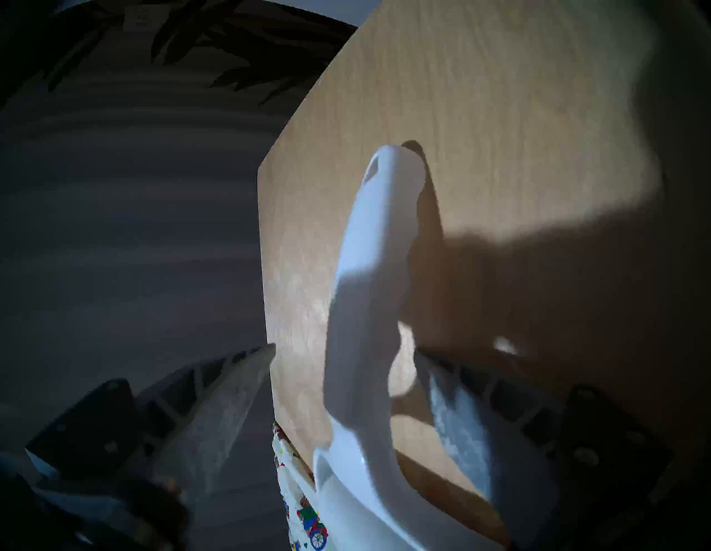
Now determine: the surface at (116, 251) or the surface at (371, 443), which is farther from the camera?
The surface at (116, 251) is more distant.
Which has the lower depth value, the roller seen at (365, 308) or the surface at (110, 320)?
Closer: the roller seen at (365, 308)
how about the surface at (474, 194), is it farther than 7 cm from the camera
yes
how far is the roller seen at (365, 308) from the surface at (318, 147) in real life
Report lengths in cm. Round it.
Approximately 15 cm.
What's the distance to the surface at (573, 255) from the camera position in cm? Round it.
6 cm from the camera.
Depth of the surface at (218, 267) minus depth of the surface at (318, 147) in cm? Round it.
About 71 cm further away.
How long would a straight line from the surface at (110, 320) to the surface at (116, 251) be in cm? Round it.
Roughly 22 cm.
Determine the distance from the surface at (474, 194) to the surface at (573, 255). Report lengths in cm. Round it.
Estimated: 4 cm.
